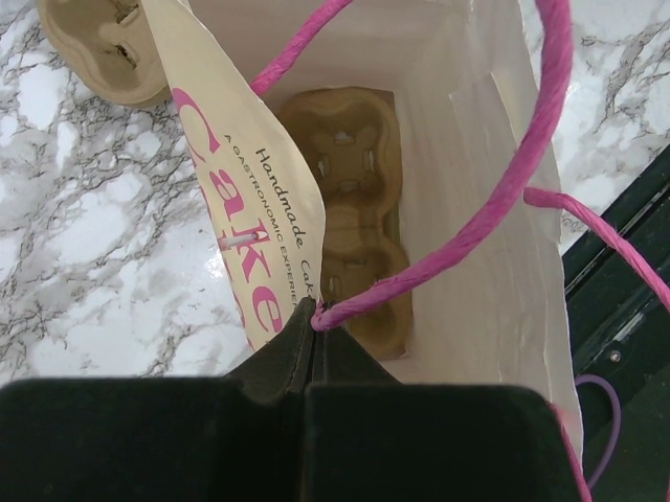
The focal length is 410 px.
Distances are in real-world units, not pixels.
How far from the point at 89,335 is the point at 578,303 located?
0.480 meters

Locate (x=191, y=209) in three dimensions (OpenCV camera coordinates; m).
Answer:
(-0.135, -0.043, 0.376)

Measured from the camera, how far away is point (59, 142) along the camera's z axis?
1.190ft

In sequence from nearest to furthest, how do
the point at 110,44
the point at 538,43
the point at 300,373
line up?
the point at 300,373, the point at 110,44, the point at 538,43

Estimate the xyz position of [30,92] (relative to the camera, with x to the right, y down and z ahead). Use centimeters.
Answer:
(-26.9, -14.3, 35.6)

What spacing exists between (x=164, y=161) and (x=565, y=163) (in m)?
0.370

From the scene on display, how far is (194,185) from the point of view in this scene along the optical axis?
1.221ft

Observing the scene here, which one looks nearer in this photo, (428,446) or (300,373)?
(428,446)

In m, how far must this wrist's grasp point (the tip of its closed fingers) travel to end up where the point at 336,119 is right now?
0.213

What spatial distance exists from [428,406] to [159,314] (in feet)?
1.319

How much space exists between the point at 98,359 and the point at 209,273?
14.0 centimetres

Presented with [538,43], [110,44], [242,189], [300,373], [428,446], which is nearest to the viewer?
[428,446]

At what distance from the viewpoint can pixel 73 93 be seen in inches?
14.05

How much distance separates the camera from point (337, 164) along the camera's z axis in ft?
1.110

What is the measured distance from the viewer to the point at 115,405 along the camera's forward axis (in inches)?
1.29

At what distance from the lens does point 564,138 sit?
376 millimetres

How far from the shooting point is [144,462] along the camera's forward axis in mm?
30

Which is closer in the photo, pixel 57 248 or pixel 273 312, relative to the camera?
pixel 273 312

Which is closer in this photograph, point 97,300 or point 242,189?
point 242,189

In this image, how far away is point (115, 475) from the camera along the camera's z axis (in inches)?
1.16

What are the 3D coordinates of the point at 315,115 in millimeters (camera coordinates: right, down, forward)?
(-17, -109, 319)

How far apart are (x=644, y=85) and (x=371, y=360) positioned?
431 millimetres

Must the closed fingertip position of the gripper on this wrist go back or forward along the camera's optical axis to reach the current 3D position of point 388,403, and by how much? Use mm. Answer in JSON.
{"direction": "back", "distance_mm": 116}

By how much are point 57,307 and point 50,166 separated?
13.2 cm

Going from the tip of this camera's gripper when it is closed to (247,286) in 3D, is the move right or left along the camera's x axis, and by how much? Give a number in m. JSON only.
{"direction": "left", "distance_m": 0.030}

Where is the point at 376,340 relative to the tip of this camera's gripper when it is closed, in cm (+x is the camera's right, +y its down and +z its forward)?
(3.9, 5.3, 19.9)

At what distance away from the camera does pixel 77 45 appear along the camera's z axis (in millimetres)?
294
